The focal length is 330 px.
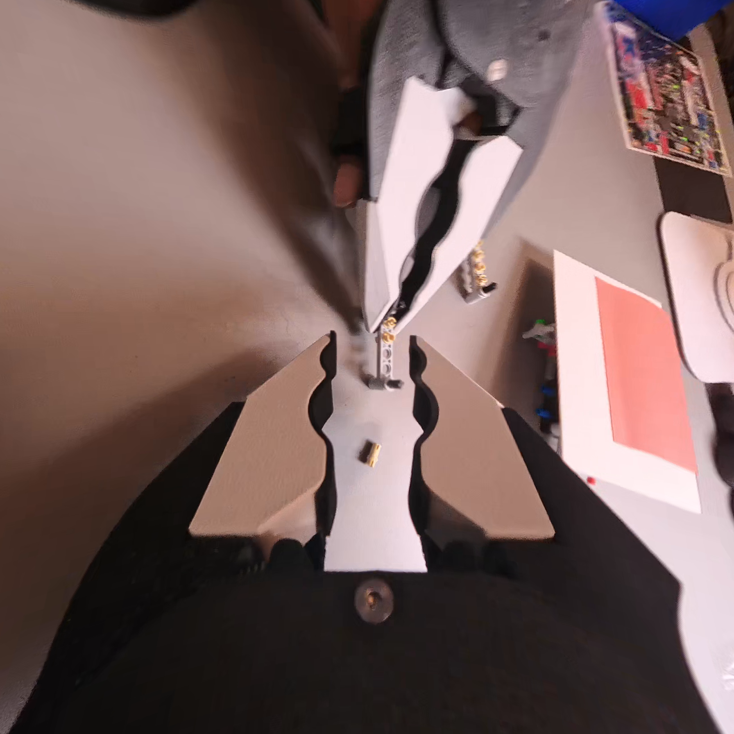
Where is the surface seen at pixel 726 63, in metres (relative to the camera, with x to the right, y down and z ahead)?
(1.667, -1.405, 1.479)

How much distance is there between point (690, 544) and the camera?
0.253 metres

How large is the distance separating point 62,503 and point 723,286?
0.528m

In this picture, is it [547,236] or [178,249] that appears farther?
[547,236]

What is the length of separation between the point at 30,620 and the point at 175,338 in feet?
0.375

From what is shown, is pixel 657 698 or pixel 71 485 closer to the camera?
pixel 657 698

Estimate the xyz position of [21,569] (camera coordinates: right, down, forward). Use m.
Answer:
(-0.126, 0.074, 0.124)

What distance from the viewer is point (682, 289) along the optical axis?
0.302 meters

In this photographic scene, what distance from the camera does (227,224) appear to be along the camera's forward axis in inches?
6.69

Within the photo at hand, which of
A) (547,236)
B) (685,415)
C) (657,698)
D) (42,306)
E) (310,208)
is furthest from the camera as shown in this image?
(547,236)

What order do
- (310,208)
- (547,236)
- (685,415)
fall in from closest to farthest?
(310,208) < (685,415) < (547,236)

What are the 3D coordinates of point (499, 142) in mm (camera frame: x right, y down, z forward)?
(57, -96, 140)

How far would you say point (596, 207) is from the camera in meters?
0.281

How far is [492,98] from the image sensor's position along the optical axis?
13.1cm

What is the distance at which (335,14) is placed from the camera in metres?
0.137

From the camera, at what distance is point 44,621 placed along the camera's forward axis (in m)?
0.124

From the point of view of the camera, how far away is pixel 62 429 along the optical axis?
0.442 feet

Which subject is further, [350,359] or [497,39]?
[350,359]

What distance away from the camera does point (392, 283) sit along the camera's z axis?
153 mm

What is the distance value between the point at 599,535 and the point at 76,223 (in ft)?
0.697

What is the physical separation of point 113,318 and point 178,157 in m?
0.086

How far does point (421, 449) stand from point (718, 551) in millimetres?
357

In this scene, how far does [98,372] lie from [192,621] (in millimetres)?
133
